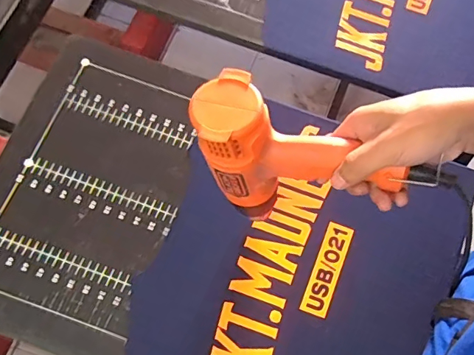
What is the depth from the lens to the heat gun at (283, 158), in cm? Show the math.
Edge pixels: (215, 79), (436, 185)
True size across the line of sight ≈ 22.5 cm
Size in the image = √((436 − 215)² + (185 − 79)²) = 245 px
Focal length ≈ 450 px
Depth = focal length × true size ÷ size in the image = 450 × 22.5 ÷ 245 = 41.3 cm
